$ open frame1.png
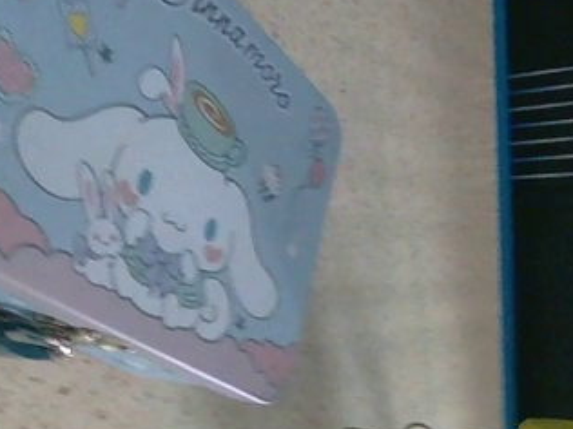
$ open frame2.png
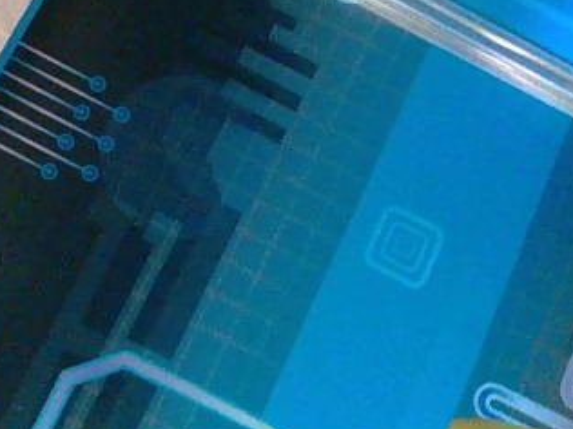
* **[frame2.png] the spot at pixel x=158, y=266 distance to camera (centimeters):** 74.2
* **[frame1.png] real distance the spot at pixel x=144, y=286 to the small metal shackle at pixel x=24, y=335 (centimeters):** 4.6
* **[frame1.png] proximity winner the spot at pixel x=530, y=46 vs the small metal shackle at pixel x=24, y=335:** small metal shackle at pixel x=24, y=335
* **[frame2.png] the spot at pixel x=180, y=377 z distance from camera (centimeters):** 73.3
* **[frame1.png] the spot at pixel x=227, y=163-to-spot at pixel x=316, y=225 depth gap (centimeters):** 4.9
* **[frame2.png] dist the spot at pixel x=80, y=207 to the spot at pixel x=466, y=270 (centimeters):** 43.4
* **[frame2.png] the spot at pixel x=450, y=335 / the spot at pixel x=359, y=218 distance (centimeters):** 16.2
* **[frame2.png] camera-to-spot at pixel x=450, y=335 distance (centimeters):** 81.4
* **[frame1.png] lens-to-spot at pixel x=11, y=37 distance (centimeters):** 17.4
